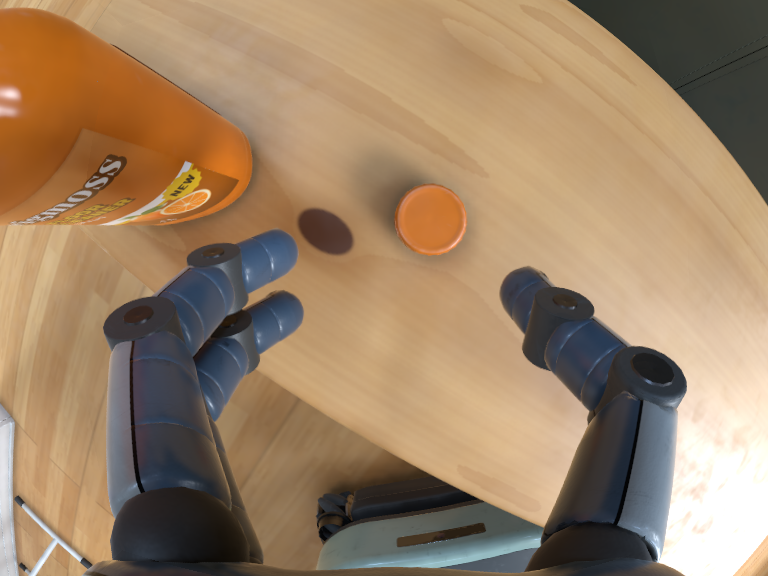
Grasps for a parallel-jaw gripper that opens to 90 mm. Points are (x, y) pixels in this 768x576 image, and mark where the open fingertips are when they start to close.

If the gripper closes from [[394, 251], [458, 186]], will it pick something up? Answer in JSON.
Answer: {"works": true}

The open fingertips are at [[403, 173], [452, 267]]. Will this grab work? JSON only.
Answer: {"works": true}

